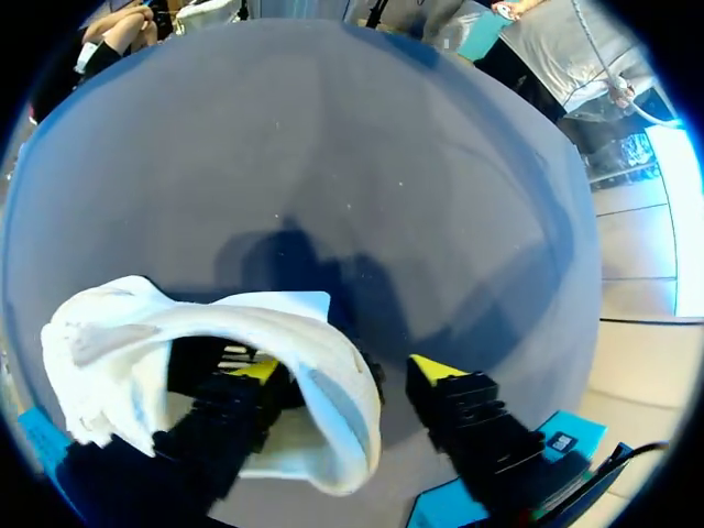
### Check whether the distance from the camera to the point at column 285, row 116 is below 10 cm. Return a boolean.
false

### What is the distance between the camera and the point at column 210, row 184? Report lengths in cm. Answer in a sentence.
The point at column 210, row 184 appears at a camera distance of 15.1 cm.

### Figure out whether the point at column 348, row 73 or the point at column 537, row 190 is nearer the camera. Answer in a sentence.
Of the point at column 537, row 190 and the point at column 348, row 73, the camera is closer to the point at column 348, row 73.

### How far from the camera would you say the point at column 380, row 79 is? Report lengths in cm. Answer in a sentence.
The camera is separated from the point at column 380, row 79 by 19.2 cm.

